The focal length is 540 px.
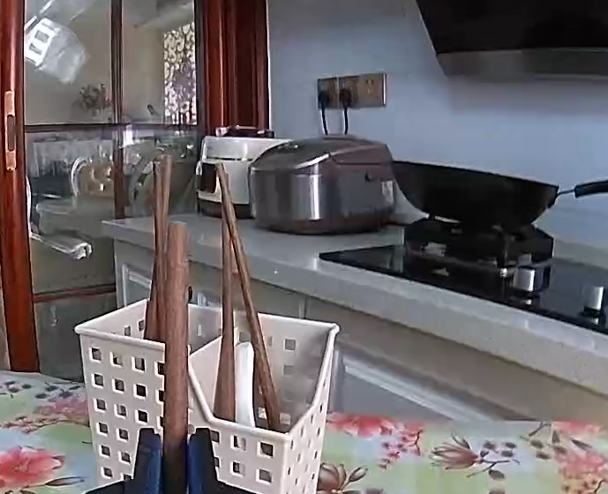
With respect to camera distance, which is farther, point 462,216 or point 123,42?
point 123,42

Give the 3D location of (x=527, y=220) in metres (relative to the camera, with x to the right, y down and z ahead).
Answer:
(0.373, -0.050, 0.851)

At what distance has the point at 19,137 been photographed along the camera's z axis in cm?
132.7

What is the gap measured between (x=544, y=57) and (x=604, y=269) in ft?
1.360

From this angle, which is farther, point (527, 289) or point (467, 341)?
point (527, 289)

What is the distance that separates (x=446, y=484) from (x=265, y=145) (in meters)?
1.155

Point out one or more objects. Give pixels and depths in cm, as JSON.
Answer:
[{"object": "white spoon", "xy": [243, 375], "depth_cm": 34.9}]

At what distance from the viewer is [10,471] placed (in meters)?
0.380

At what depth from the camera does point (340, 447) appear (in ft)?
1.556

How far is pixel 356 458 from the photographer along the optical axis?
459mm

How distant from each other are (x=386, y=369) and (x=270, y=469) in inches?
19.06

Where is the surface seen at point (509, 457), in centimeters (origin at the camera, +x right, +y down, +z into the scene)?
(20.4, 18.7, 46.5)

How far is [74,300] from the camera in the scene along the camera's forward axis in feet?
5.062

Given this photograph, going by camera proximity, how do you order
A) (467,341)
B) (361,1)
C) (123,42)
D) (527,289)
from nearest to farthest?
(467,341) < (527,289) < (361,1) < (123,42)

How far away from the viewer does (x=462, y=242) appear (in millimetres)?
895

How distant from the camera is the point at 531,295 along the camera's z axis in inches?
26.74

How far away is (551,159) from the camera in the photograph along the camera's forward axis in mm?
1092

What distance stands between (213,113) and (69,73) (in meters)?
0.491
